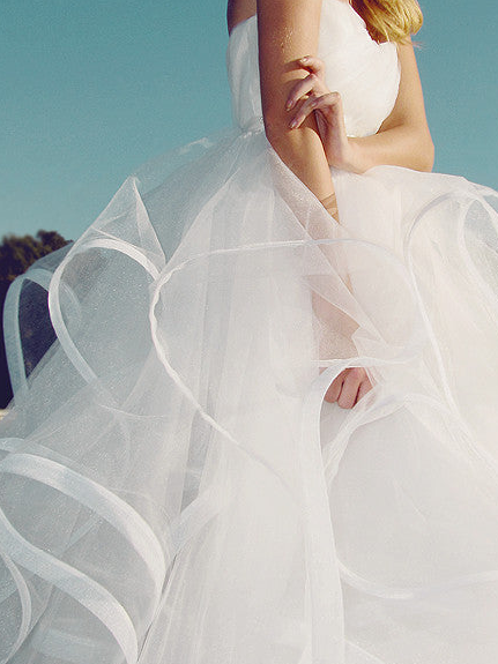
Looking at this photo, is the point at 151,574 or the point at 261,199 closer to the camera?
the point at 151,574

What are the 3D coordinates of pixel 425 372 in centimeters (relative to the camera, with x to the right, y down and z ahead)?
(27, 6, 118)

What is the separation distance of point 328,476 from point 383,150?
70 cm

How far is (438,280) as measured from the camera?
1.35 metres

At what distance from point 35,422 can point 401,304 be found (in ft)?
2.09

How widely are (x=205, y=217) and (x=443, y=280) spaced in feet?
1.40

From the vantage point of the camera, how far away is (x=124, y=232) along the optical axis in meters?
1.37

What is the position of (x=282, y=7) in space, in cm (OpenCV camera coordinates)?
(6, -54, 129)

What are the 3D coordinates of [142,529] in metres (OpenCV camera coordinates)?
(-0.14, 0.26, 1.12)

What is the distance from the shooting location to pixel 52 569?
3.72ft

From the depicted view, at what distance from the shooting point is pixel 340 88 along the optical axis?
1.45m

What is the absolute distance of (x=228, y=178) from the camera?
142 cm

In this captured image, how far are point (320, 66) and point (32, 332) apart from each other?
757mm

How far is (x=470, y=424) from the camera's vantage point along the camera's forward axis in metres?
1.21

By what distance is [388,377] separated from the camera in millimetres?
1156

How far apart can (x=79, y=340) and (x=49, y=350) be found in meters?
0.13

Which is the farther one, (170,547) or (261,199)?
(261,199)

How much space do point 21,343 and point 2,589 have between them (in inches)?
17.7

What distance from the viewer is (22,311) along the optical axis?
1583 millimetres

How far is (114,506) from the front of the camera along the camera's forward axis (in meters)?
1.12
